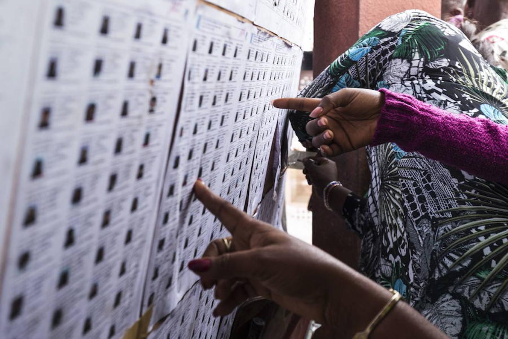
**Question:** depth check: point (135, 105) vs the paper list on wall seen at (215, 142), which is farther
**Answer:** The paper list on wall seen at (215, 142)

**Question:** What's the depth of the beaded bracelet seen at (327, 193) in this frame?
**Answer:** 126.6cm

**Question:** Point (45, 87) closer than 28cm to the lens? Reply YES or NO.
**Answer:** NO

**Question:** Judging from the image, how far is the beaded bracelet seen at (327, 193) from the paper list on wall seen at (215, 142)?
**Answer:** 65.0cm

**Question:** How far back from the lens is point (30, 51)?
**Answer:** 38.3cm

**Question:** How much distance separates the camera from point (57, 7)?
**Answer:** 39.0cm

